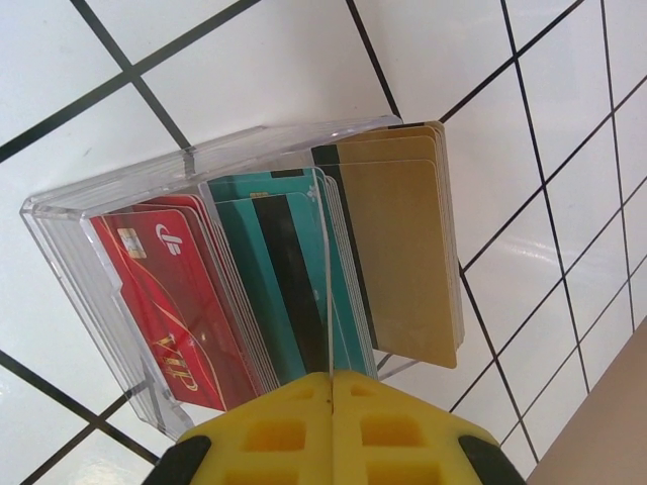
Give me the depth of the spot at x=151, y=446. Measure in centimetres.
The camera is 18.2 centimetres from the spot at x=151, y=446.

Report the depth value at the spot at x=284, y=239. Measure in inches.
The depth is 5.1 inches.

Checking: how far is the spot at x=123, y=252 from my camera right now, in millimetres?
The camera is 131 millimetres from the spot at x=123, y=252.

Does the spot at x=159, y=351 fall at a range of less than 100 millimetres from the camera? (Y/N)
N

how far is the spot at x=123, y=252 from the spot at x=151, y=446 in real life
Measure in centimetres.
My estimate is 10.4 centimetres.

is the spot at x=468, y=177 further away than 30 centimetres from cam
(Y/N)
N

